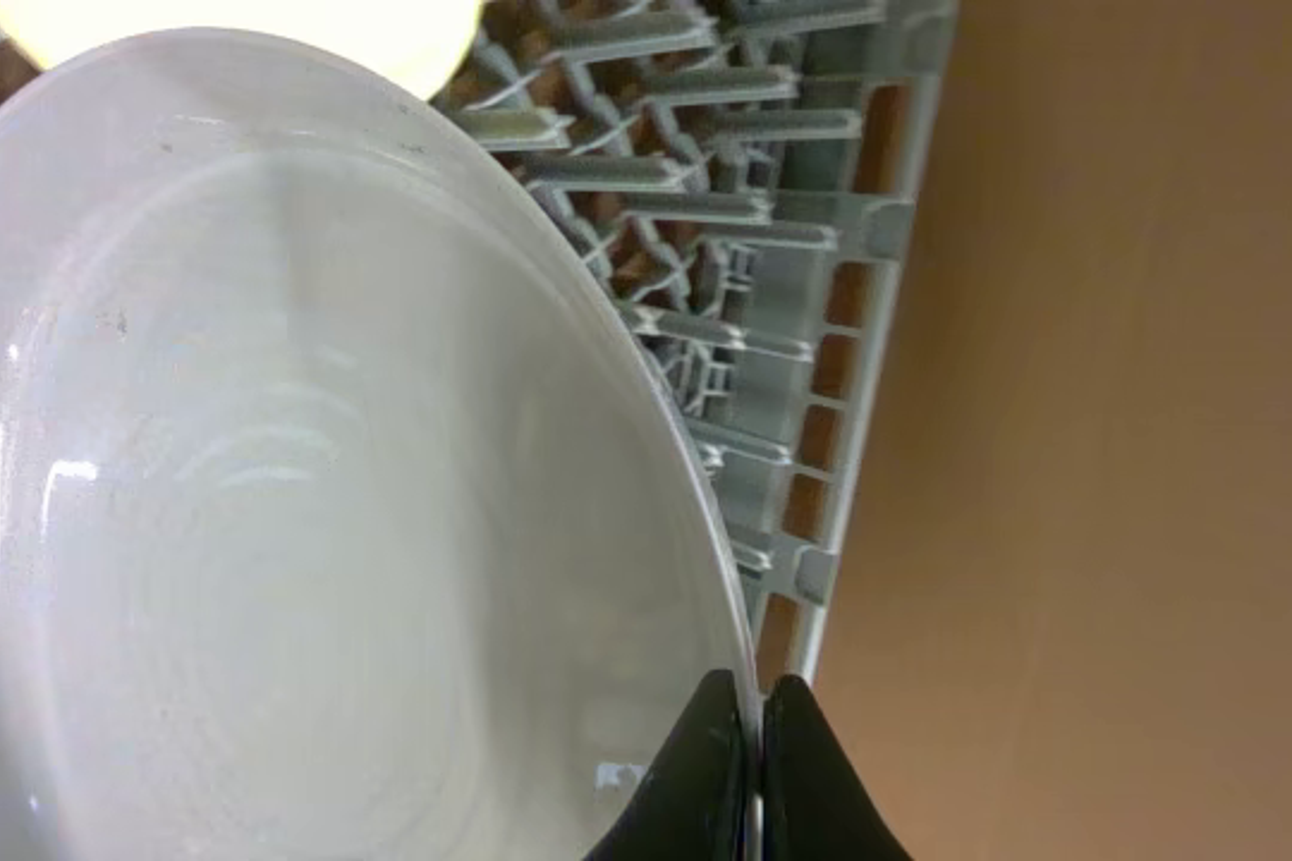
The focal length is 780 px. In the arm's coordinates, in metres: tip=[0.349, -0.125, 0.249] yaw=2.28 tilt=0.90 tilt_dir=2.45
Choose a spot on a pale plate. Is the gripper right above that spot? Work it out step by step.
Pale plate: pixel (360, 608)
Going straight down, the gripper lands at: (442, 556)
Error right in the picture ~ -0.012 m
Error up in the picture ~ -0.008 m
Picture right, in the arm's axes = (cos(yaw), sin(yaw)) = (cos(2.28), sin(2.28)) = (-0.651, 0.759)
Picture up, in the arm's axes = (-sin(yaw), cos(yaw)) = (-0.759, -0.651)
Move = error right * picture right + error up * picture up = -0.012 * (-0.651, 0.759) + (-0.008) * (-0.759, -0.651) = (0.014, -0.004) m
Goal = tip + move = (0.349, -0.125) + (0.014, -0.004) = (0.363, -0.129) m
Distance to move = sqrt(0.014**2 + (-0.004)**2) = 0.015 m
Lined up (within 0.02 m)? 0.015 < 0.02, so yes
